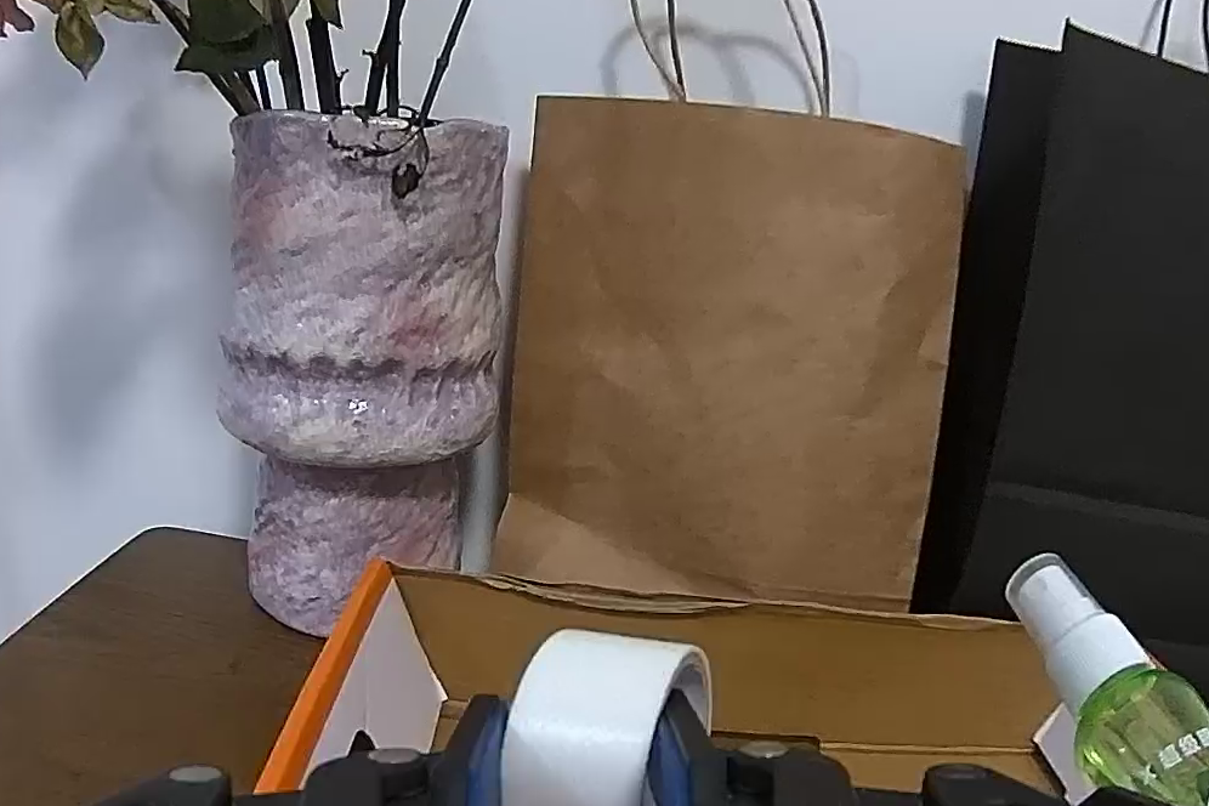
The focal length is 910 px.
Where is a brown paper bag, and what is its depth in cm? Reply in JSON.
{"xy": [737, 285], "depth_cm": 39.3}
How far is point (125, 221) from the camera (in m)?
0.48
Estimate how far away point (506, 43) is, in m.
0.42
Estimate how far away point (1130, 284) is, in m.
0.33
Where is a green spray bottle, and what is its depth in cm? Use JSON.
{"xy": [1147, 734], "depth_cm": 14.9}
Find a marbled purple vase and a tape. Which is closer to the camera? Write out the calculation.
Marbled purple vase: pixel (358, 346), depth ~ 35.3 cm
Tape: pixel (588, 702), depth ~ 13.7 cm
Depths: 13.7 < 35.3
Closer: tape
